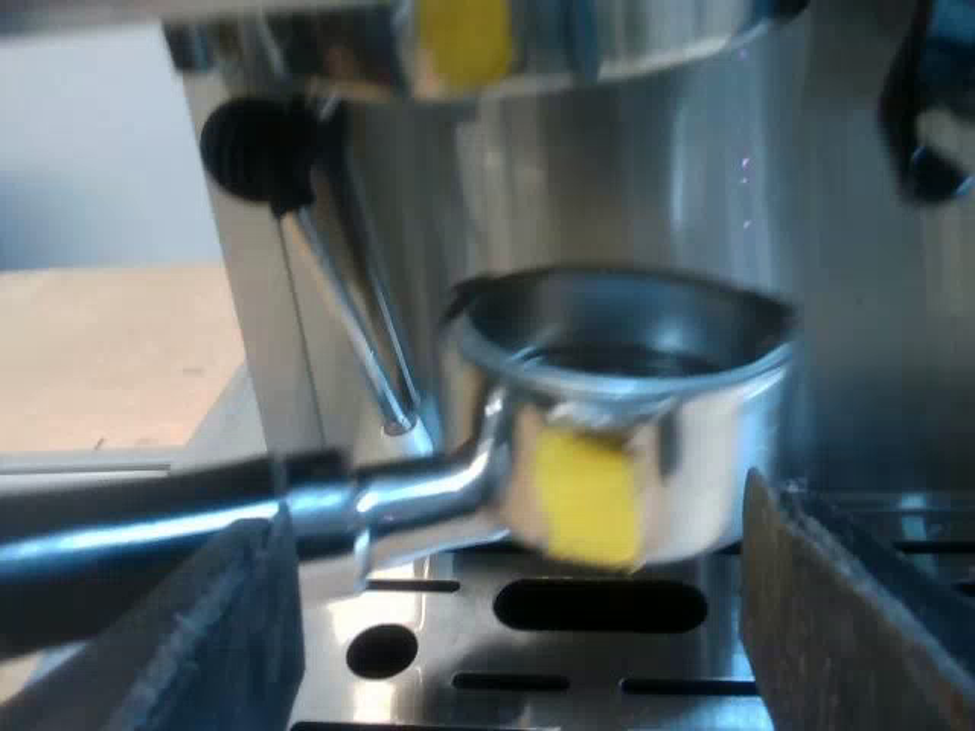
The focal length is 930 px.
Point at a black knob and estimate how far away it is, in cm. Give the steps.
Pixel: (262, 150)
Opposite edges: (201, 155), (319, 155)
Size in pixels = 319 - 201 = 118 px
Physical size ≈ 2.8 cm
Distance from the camera = focal length · physical size / size in pixels = 930 · 2.8 / 118 = 22.1 cm
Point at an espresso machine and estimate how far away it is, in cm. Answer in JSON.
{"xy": [733, 185], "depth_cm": 23.6}
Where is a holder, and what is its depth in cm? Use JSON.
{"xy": [642, 413], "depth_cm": 14.2}
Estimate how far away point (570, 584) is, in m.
0.253
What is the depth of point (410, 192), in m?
0.246
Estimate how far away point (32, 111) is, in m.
0.895
